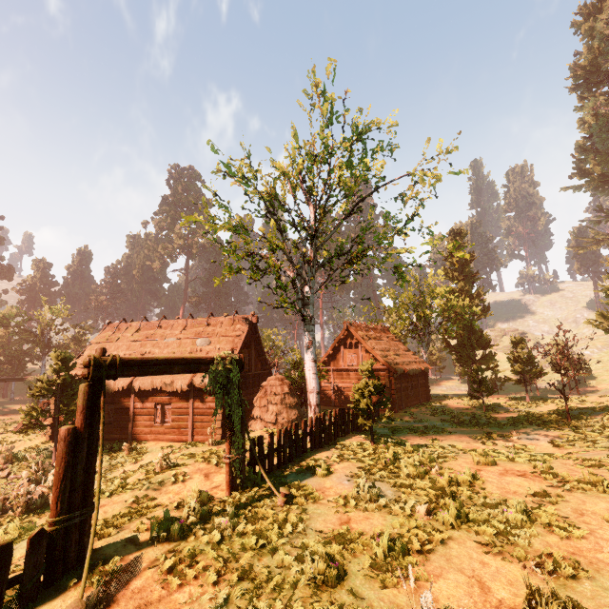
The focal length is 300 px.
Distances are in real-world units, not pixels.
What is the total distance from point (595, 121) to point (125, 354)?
270ft

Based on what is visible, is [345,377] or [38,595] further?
[345,377]

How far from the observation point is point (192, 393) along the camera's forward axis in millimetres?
18062

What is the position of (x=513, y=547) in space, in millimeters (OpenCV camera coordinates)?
(3684, 4288, 5371)

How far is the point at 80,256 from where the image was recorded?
252ft

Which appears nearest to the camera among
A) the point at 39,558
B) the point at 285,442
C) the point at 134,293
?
the point at 39,558

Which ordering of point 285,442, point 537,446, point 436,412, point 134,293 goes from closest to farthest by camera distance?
1. point 285,442
2. point 537,446
3. point 436,412
4. point 134,293

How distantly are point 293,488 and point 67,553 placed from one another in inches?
191

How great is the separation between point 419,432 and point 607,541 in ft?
43.7

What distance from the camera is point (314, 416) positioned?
12.8 m

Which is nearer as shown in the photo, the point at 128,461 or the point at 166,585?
the point at 166,585

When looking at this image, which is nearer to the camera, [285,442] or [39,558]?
[39,558]

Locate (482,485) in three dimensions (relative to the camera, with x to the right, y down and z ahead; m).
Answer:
(4.66, 4.73, 7.95)

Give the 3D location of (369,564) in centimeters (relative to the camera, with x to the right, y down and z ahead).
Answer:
(106, 422, 493)

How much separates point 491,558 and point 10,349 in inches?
2164

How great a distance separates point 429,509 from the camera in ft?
21.6

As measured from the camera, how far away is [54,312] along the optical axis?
4341 centimetres

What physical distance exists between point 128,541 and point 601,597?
7813 mm

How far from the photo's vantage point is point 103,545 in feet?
19.7

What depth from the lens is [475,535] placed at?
18.9 feet

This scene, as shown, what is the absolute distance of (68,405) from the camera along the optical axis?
59.4ft

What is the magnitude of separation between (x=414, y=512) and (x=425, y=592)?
373 centimetres

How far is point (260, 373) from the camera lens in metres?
23.5
